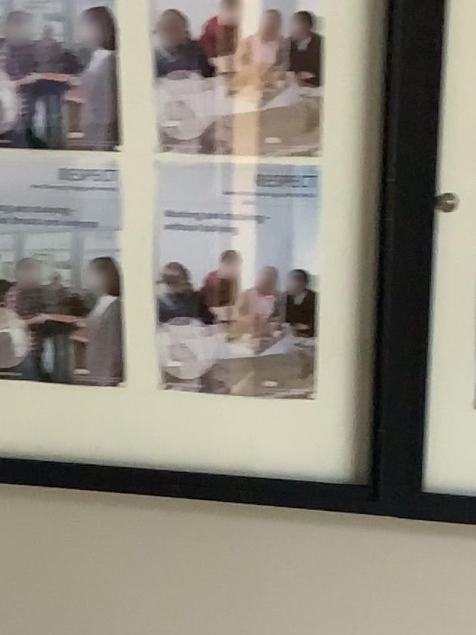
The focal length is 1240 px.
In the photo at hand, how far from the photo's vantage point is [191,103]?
7.21 ft

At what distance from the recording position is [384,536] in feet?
7.38

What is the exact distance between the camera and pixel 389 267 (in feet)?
6.93

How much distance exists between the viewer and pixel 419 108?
6.82ft

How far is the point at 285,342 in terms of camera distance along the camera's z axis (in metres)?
2.24

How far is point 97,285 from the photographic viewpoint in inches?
90.5

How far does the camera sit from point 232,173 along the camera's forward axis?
2205mm

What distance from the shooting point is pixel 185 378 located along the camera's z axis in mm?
2296

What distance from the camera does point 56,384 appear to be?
2.36m
